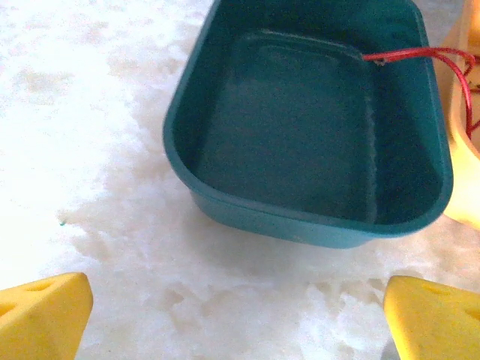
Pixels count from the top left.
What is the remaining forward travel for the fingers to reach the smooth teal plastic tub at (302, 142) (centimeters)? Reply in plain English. Approximately 16.6 centimeters.
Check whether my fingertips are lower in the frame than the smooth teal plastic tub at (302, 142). Yes.
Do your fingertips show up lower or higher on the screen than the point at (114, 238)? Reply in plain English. In the 2D image, the fingertips appear lower than the point at (114, 238).
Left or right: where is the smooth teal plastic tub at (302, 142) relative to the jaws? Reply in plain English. Looks like right.
